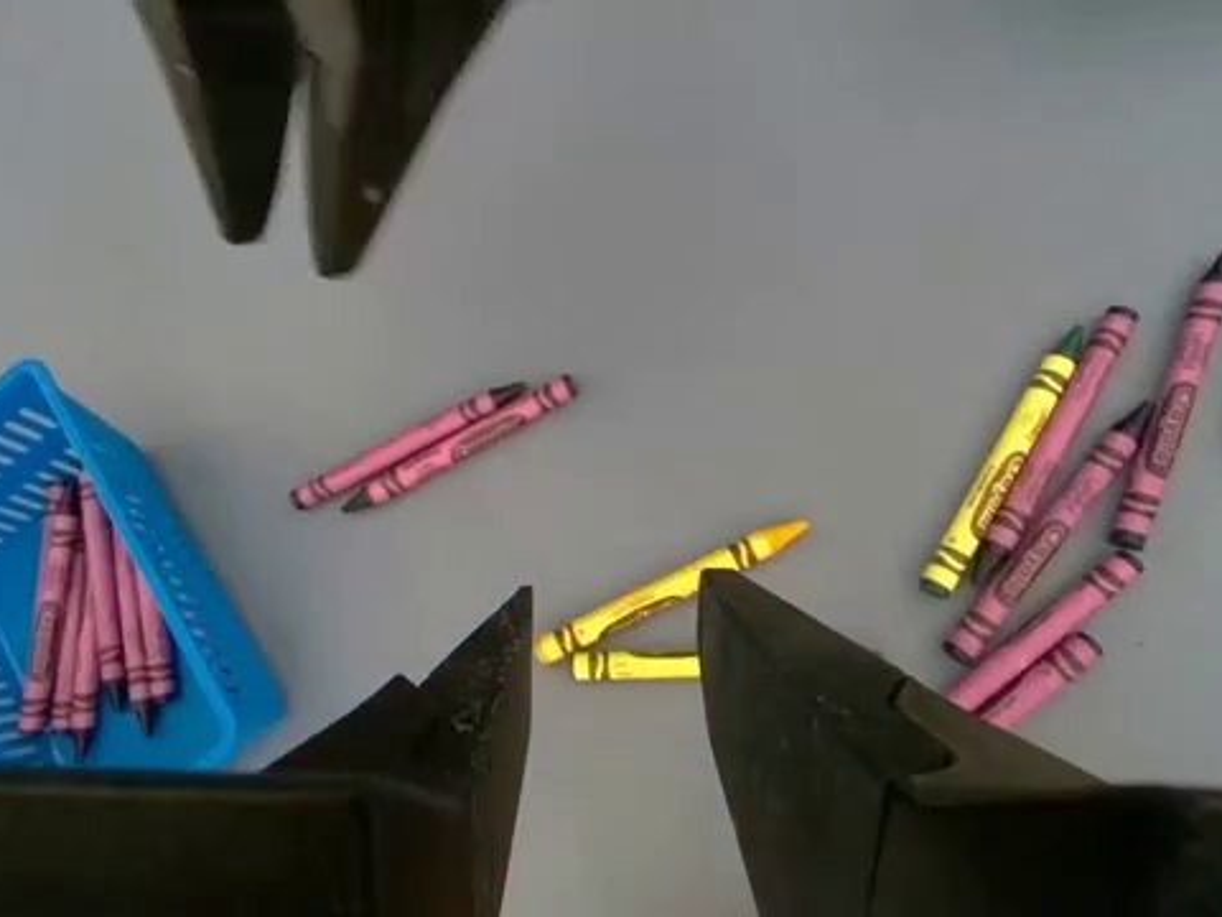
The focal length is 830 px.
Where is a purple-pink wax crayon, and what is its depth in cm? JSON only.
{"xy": [548, 396], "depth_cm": 27.8}
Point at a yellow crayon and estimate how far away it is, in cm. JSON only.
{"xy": [961, 538], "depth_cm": 23.5}
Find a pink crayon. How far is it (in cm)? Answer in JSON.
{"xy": [1205, 317], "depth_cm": 23.1}
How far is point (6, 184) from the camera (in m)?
0.371
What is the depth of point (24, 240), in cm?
36.1
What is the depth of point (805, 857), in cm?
7.2
